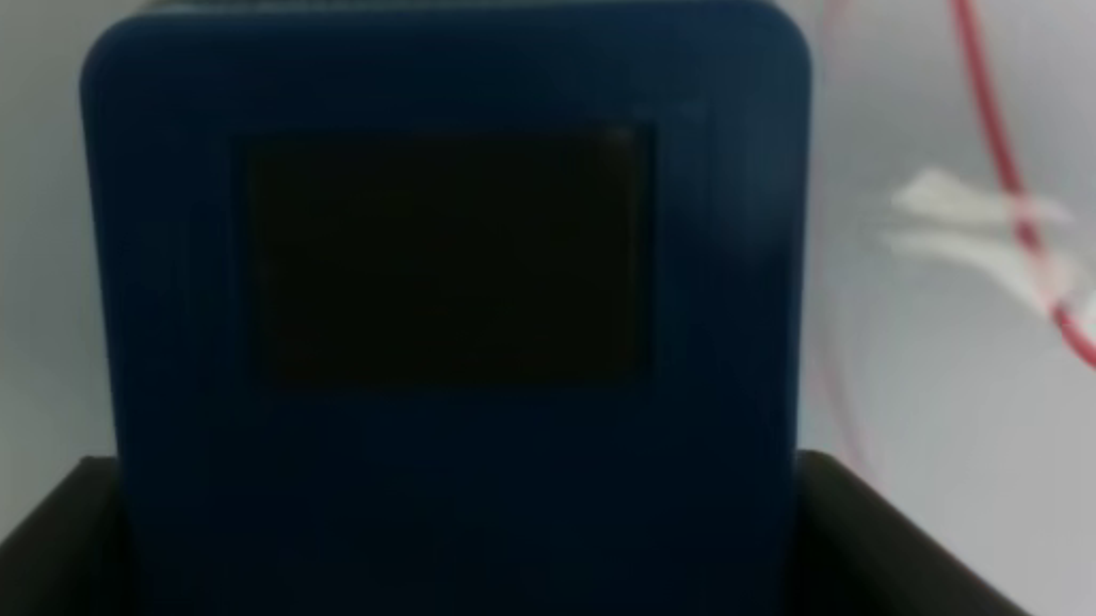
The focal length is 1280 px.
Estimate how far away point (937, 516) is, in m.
0.16
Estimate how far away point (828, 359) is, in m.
0.15
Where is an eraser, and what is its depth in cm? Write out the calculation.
Pixel: (448, 448)
Edge pixels: (109, 367), (796, 367)
Span in pixels = 796 - 109 = 687 px
True span ≈ 5.2 cm
Depth = focal length × true span / span in pixels = 1280 × 5.2 / 687 = 9.7 cm
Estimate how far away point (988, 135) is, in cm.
15.0
